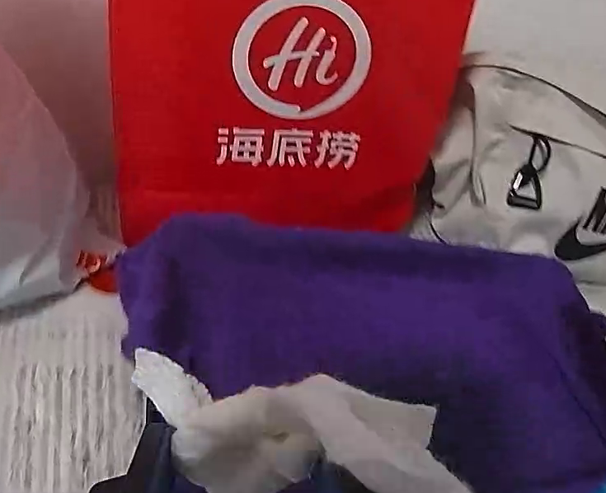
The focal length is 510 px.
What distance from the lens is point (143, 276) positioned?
30.7cm

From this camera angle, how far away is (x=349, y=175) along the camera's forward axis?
35.9cm

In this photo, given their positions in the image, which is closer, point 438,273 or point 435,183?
point 438,273

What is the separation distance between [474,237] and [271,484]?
0.343 m

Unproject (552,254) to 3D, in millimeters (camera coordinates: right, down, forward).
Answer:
(222, 1, 412)

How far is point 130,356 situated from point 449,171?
29.7cm

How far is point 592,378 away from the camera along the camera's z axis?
0.330 metres

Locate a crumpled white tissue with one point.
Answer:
(308,448)

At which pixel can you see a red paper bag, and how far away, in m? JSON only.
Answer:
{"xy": [292, 68], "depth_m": 0.296}

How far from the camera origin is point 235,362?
0.293m

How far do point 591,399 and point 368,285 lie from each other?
0.192 meters

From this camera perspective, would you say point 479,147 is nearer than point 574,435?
No

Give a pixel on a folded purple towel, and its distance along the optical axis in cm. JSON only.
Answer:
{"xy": [374, 332], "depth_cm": 34.0}

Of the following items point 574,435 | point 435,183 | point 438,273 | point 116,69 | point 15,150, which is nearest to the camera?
point 15,150

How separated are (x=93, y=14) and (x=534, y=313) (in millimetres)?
419

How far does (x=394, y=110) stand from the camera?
1.094 feet

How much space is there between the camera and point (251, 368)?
29.1 centimetres

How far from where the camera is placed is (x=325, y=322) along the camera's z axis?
1.104 feet

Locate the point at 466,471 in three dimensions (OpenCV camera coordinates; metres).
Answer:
(0.100, 0.130, 0.269)

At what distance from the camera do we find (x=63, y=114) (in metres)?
0.379
